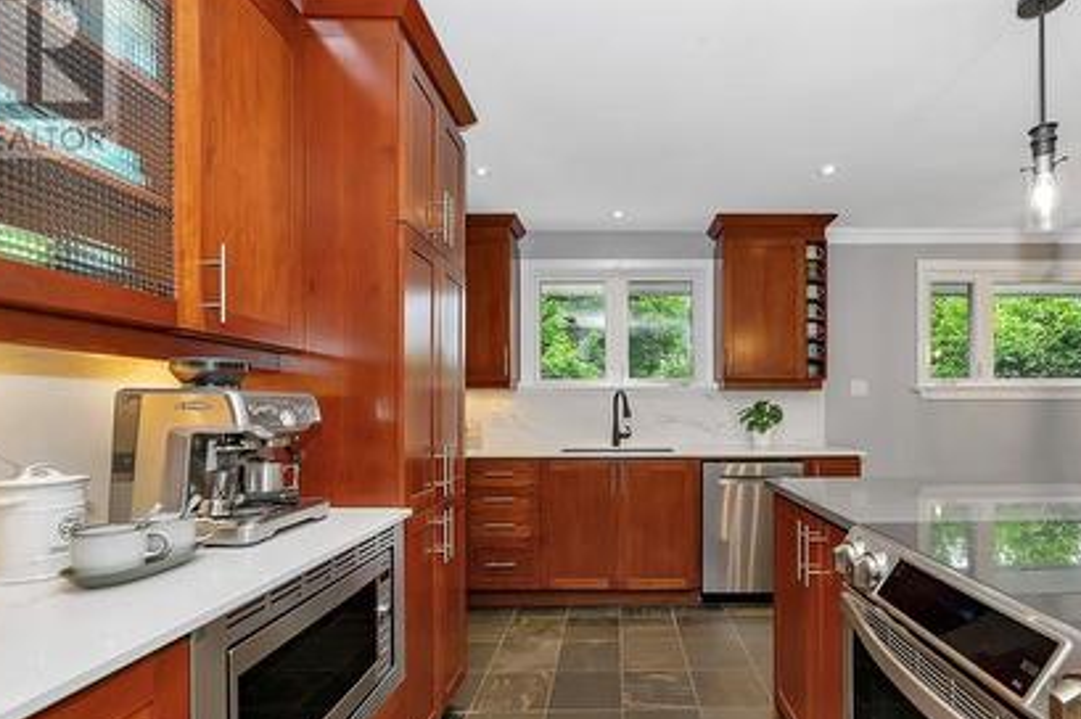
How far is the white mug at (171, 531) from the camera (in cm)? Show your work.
Opposite edges: (147, 528), (200, 528)
Actual size ≈ 10.8 cm
Size in pixels = 200 − 147 = 53 px
Focal length ≈ 600 px
Depth = focal length × actual size / size in pixels = 600 × 10.8 / 53 = 122.3 cm
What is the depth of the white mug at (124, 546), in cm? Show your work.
Opposite edges: (68, 553), (167, 543)
Actual size ≈ 17.8 cm
Size in pixels = √((167 − 68)² + (553 − 543)²) = 100 px
Depth = focal length × actual size / size in pixels = 600 × 17.8 / 100 = 106.8 cm
